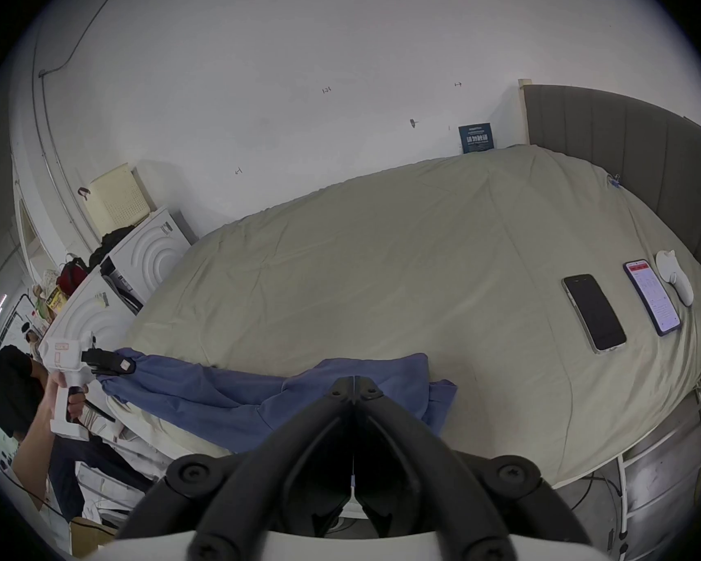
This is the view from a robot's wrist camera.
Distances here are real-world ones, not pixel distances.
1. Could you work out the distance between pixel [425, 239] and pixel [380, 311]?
20.5 cm
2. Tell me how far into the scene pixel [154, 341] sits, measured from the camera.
57.9 cm
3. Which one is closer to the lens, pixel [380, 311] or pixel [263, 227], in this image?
Pixel [380, 311]
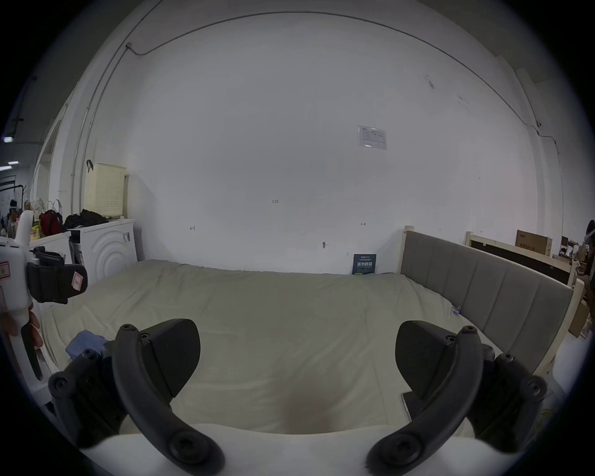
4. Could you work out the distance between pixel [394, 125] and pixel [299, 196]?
95.1 cm
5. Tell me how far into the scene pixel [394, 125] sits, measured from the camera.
104.2 cm
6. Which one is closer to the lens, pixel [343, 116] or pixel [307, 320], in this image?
Pixel [307, 320]
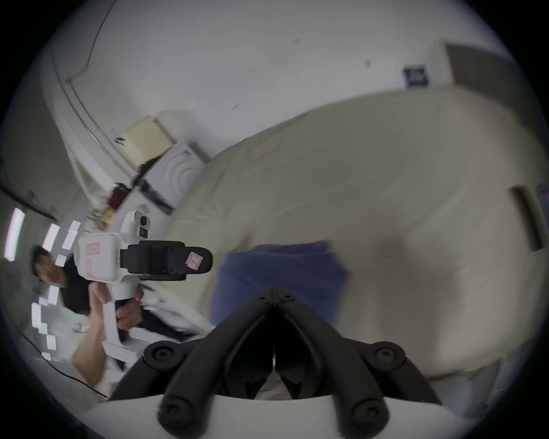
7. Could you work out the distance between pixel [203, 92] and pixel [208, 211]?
109.5 cm
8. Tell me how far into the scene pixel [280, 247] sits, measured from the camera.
31.9 cm
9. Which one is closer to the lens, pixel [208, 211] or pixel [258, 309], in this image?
Pixel [258, 309]
